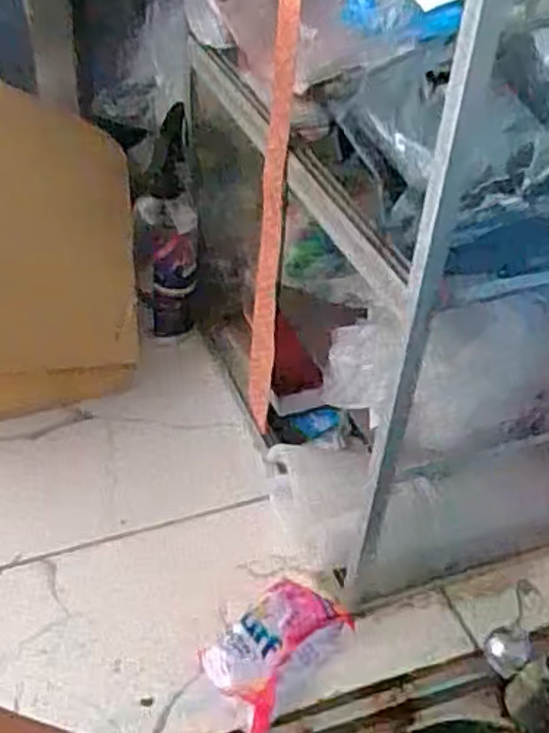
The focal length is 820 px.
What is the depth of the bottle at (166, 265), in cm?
84.5
